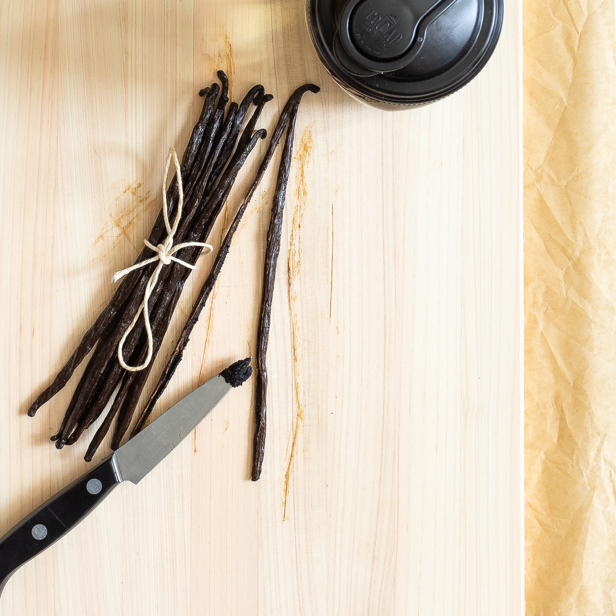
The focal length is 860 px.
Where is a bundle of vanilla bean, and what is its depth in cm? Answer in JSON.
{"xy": [196, 224], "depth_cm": 38.1}
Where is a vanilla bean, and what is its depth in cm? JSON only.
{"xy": [272, 271], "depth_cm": 38.3}
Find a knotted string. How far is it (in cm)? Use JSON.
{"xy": [160, 261], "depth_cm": 37.2}
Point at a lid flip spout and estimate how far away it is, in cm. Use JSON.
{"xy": [407, 5], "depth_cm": 32.4}
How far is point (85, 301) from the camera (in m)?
0.384
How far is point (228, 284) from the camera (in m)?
0.387
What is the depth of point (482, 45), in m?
0.337
